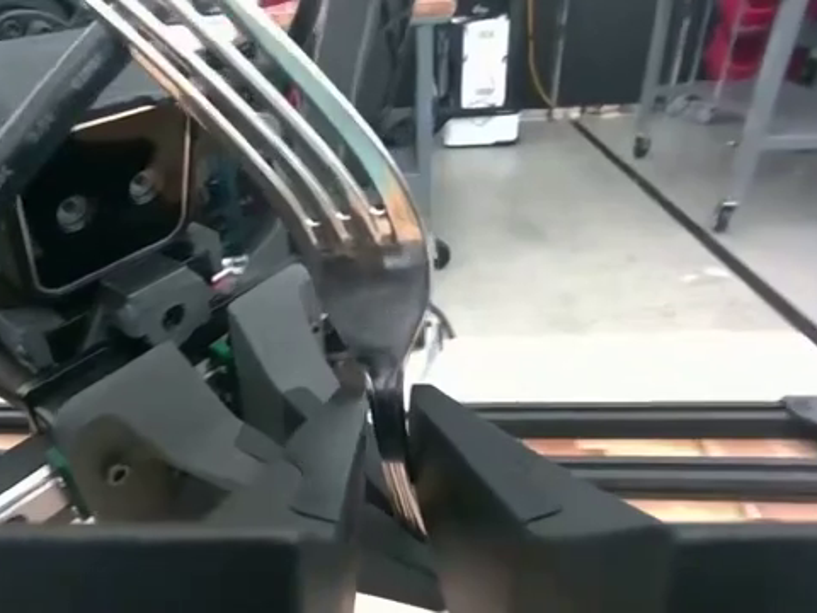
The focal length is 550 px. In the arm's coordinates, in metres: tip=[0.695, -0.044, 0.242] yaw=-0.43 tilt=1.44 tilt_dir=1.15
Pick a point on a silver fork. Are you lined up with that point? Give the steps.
Silver fork: pixel (354, 205)
Going straight down, the gripper lands at: (383, 404)
Gap right in the picture ≈ -0.003 m
Gap up in the picture ≈ 0.004 m
Picture right, in the arm's axes = (cos(yaw), sin(yaw)) = (cos(-0.43), sin(-0.43)) = (0.909, -0.417)
Picture up, in the arm's axes = (-sin(yaw), cos(yaw)) = (0.417, 0.909)
Move = gap right × picture right + gap up × picture up = -0.003 × (0.909, -0.417) + 0.004 × (0.417, 0.909) = (-0.001, 0.005) m
Goal = tip + move = (0.695, -0.044) + (-0.001, 0.005) = (0.694, -0.039) m
Length of the move = √((-0.001)² + 0.005²) = 0.005 m
Lined up (within 0.02 m)? 0.005 < 0.02, so yes
